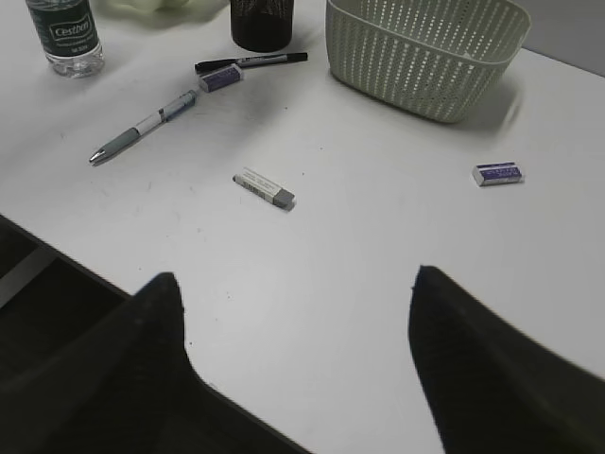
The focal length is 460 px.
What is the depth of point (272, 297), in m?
0.364
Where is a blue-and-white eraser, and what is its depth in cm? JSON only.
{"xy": [507, 172], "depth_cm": 45.9}
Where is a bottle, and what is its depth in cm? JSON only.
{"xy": [63, 23], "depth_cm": 45.5}
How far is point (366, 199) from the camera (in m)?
0.435
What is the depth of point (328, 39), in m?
0.508
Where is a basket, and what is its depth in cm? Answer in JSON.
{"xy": [427, 57], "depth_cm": 44.9}
